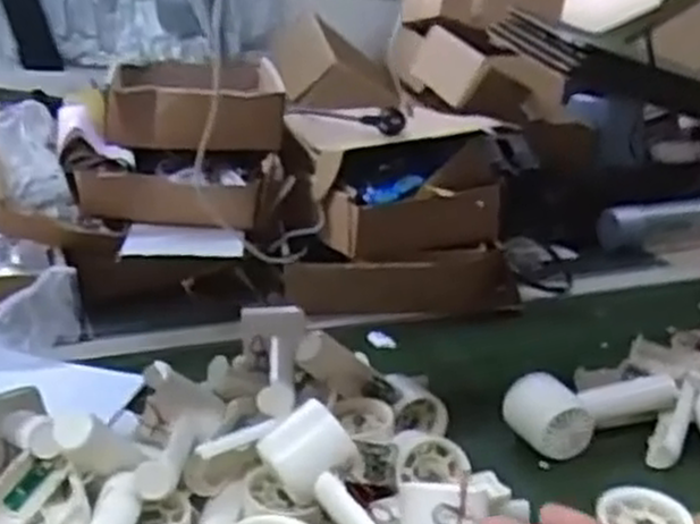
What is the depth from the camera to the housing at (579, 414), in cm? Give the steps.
Edges: (503, 400), (675, 404)
Actual span across the line of sight ≈ 15.0 cm
Span in pixels = sqrt((675 - 503)^2 + (404 - 400)^2) = 172 px
Focal length ≈ 910 px
Distance = focal length * actual span / span in pixels = 910 * 15.0 / 172 = 79.4 cm
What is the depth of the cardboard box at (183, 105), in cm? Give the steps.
Edges: (105, 103), (285, 103)
Actual span across the line of sight ≈ 22.2 cm
Span in pixels = 285 - 105 = 180 px
Distance = focal length * actual span / span in pixels = 910 * 22.2 / 180 = 112.2 cm
